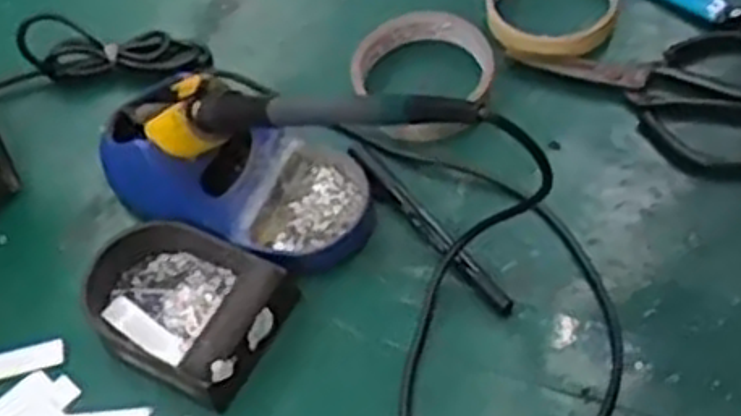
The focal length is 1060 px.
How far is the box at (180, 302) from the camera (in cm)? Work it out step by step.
Edges: (97, 256), (267, 349)
Physical span: about 10.3 cm
Apparent span = sqrt((267 - 97)^2 + (349 - 256)^2) = 194 px
Depth = focal length * physical span / apparent span = 1060 * 10.3 / 194 = 56.3 cm
